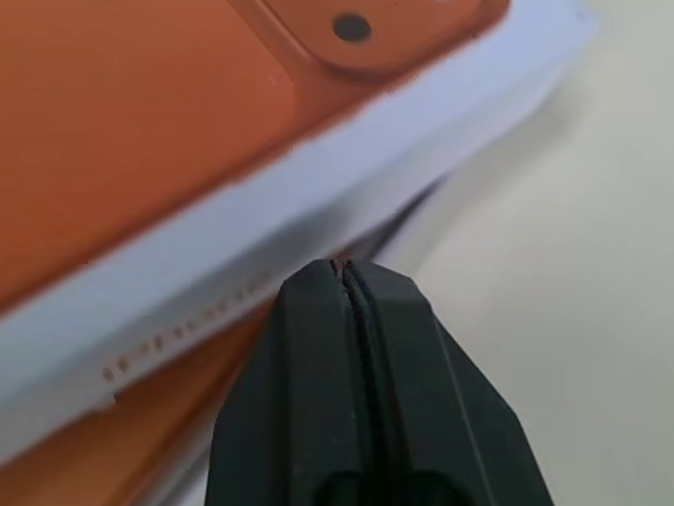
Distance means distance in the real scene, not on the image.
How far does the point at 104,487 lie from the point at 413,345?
0.06 metres

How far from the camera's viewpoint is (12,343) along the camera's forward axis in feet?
0.26

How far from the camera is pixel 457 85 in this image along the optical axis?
0.11 meters

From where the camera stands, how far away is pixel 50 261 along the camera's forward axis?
85 millimetres

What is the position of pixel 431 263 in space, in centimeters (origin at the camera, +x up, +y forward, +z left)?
(-0.2, 14.8, -2.1)

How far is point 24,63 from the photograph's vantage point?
9.6 centimetres

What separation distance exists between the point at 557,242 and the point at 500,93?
0.194ft

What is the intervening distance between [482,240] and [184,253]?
0.283 feet

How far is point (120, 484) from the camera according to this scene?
0.10 meters

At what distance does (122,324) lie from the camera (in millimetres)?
84

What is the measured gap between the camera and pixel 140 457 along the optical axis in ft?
0.33

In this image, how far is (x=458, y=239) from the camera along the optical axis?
0.15m

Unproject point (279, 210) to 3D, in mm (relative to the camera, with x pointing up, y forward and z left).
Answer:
(6, 94, 9)

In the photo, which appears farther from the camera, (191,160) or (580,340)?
(580,340)

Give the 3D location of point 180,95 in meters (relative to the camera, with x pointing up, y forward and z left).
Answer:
(0.025, 0.100, 0.025)

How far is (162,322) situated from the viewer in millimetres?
91

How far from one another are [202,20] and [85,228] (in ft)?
0.14

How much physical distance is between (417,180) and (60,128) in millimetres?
62

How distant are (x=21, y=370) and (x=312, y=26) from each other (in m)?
0.07

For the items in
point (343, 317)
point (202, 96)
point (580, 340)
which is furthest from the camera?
point (580, 340)

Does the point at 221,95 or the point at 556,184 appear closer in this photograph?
the point at 221,95

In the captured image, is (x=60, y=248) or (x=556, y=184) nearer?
(x=60, y=248)

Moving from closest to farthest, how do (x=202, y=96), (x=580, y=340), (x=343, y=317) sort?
(x=343, y=317), (x=202, y=96), (x=580, y=340)
